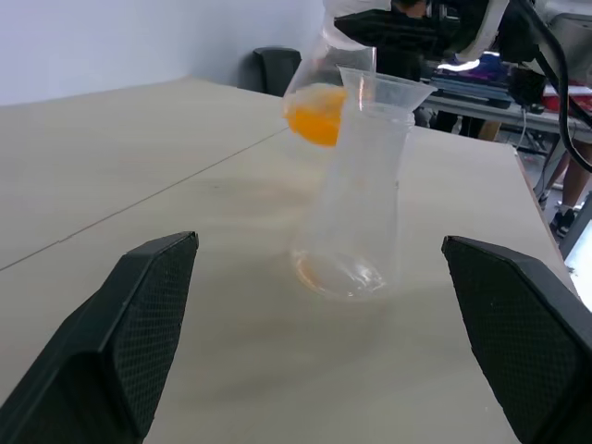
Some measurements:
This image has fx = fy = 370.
what is distance of point (153, 250) to the camera
In cm, please. Return JSON.
=> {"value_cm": 7.9}
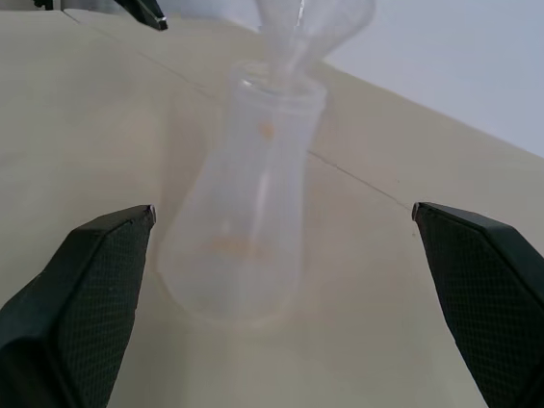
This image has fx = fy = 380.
what is distance of point (514, 395) to the camera
In cm, please. Return JSON.
=> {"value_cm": 6.4}
